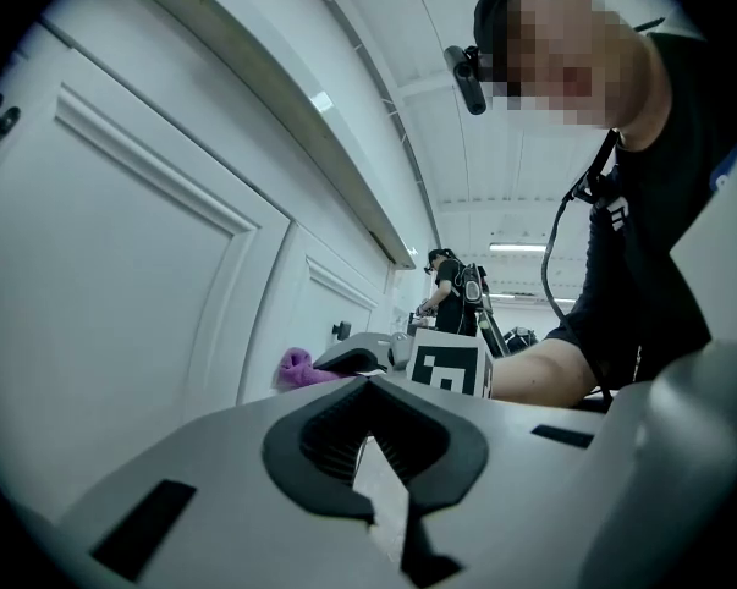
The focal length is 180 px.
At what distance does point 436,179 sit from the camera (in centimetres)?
250.1

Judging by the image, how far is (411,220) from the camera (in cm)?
216.8

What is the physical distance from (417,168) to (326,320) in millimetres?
2758

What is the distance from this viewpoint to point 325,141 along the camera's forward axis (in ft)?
0.588

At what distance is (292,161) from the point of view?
18.1cm

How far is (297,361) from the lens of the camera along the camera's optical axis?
8.05 inches

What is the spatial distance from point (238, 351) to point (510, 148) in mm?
3122

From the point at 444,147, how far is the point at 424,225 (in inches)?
48.91

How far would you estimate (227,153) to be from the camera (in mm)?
117

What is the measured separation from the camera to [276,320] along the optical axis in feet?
0.607

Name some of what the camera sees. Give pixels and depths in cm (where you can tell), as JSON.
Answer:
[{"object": "cabinet", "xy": [124, 280]}, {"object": "cloth", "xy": [297, 367], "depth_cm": 19.5}]

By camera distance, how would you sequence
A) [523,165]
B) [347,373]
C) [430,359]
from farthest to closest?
[523,165]
[347,373]
[430,359]

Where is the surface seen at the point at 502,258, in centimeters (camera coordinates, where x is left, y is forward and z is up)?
(-321.5, 378.7, 84.7)

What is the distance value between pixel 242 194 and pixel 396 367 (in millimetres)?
216

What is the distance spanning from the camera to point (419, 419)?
67 millimetres

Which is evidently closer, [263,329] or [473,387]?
[473,387]

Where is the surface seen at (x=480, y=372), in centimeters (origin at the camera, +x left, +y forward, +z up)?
(-7.9, 11.3, -5.5)
